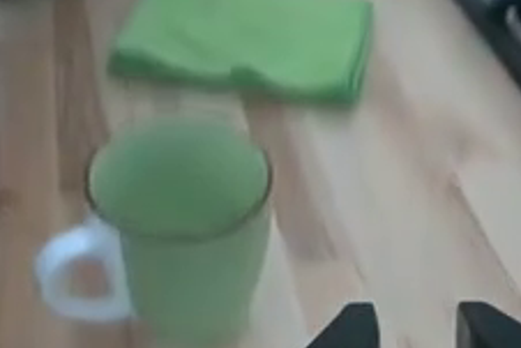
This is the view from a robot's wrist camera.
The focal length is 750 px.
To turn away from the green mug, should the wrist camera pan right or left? right
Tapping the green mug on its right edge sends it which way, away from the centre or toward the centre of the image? away from the centre
